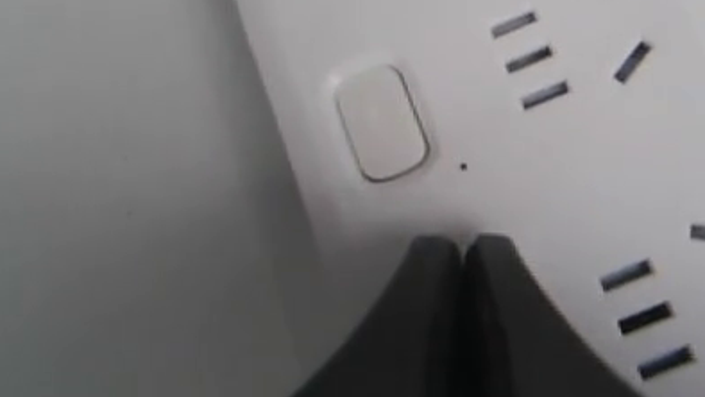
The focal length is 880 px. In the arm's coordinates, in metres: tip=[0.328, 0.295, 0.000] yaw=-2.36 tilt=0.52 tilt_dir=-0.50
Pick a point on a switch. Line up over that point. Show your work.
Switch: at (382, 122)
Going straight down, the gripper lands at: (472, 343)
Gap right in the image ≈ -0.012 m
Gap up in the image ≈ 0.032 m
Image right, in the arm's axes = (cos(yaw), sin(yaw)) = (cos(-2.36), sin(-2.36)) = (-0.710, -0.704)
Image up, in the arm's axes = (-sin(yaw), cos(yaw)) = (0.704, -0.710)
Move = gap right × image right + gap up × image up = -0.012 × (-0.710, -0.704) + 0.032 × (0.704, -0.710) = (0.031, -0.014) m
Goal = tip + move = (0.328, 0.295) + (0.031, -0.014) = (0.359, 0.281) m
Length of the move = √(0.031² + (-0.014)²) = 0.034 m
Already lined up (within 0.02 m)? 0.034 ≥ 0.02, so no
